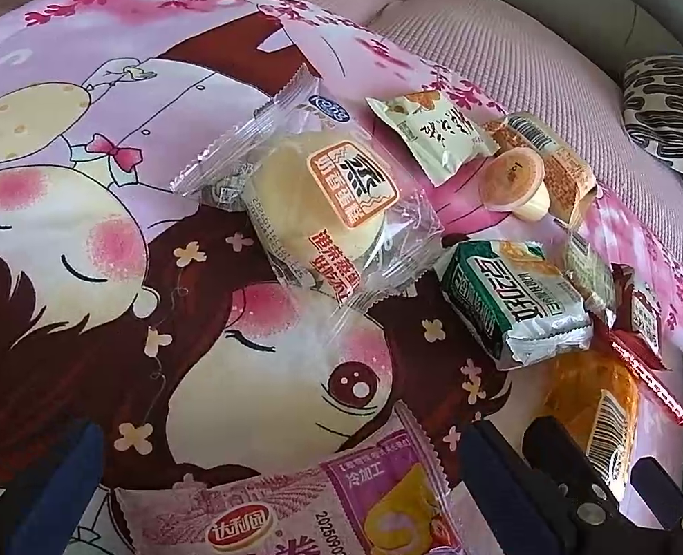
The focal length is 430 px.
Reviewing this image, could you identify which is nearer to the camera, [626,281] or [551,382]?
[551,382]

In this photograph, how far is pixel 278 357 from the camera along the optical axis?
0.512 feet

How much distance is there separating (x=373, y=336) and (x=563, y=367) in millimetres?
102

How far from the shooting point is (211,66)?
0.210 metres

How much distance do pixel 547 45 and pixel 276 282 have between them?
65.8 centimetres

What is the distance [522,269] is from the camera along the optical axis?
187 millimetres

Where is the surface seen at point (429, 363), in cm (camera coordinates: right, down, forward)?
(3.8, 3.6, 17.8)

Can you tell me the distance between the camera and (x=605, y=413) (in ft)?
0.485

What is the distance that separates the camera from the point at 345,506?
105mm

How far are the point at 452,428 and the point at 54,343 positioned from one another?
0.158 meters

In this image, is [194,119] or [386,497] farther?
[194,119]

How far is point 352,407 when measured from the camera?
0.156 meters

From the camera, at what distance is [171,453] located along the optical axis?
0.405ft

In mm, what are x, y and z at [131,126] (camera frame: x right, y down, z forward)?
(-94, -71, 169)

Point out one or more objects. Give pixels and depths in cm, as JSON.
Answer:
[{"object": "pink Swiss roll", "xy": [292, 547], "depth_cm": 9.3}]

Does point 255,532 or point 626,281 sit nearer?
point 255,532

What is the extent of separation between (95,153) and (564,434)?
0.219 meters

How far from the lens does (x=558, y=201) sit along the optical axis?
260mm
